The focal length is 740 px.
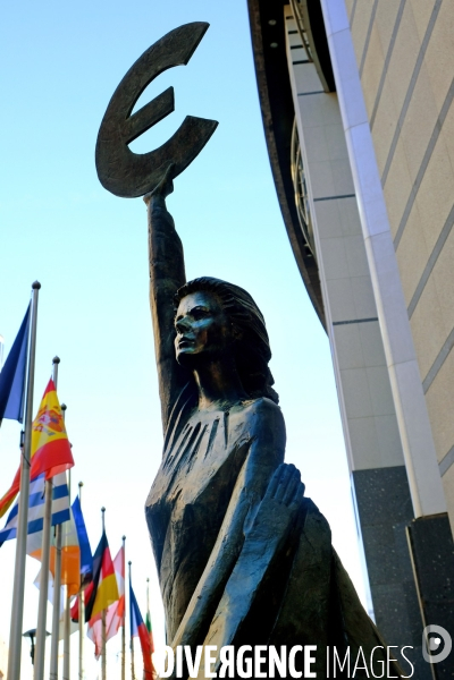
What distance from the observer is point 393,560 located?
991 centimetres

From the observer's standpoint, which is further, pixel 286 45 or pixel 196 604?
pixel 286 45

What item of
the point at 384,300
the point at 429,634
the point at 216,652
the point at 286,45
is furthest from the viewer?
the point at 286,45

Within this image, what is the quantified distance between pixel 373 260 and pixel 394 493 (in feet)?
12.2

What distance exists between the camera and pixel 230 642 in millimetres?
2320

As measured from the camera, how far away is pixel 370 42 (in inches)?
225

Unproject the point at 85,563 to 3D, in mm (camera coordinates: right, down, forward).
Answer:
(-2584, 4100, 13516)

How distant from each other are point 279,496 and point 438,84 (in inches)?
114

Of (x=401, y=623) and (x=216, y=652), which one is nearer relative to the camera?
(x=216, y=652)

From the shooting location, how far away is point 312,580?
100 inches

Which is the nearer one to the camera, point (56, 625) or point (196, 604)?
point (196, 604)

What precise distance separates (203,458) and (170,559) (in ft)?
1.39

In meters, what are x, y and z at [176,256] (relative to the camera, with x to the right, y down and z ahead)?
(-0.27, -0.44, 3.92)

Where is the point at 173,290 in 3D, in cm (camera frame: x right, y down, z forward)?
(-28, -25, 379)

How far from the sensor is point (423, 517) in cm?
701

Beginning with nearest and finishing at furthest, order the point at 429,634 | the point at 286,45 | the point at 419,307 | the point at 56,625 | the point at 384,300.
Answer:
the point at 419,307, the point at 429,634, the point at 384,300, the point at 56,625, the point at 286,45

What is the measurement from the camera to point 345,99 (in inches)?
437

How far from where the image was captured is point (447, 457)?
470cm

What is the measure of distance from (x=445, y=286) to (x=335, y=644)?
252 centimetres

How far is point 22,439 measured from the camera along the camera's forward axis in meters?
9.62

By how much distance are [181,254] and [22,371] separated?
6317 mm

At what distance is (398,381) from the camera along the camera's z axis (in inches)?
328

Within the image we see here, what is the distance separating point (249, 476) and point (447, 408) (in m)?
2.13
